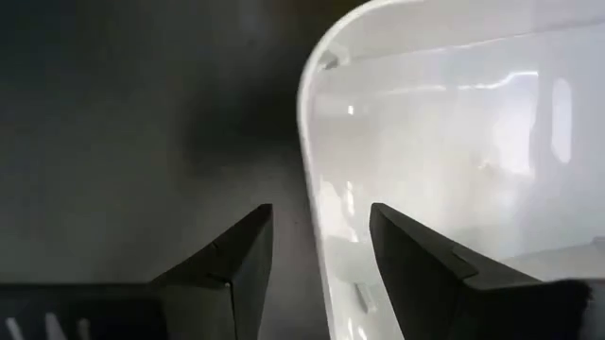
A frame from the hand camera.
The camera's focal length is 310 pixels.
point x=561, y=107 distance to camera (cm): 16.0
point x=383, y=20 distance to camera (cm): 14.3
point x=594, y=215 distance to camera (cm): 17.7
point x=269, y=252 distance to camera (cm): 9.7
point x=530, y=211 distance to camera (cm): 17.3
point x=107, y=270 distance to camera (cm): 16.7
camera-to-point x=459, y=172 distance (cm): 16.5
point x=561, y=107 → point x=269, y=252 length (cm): 17.0
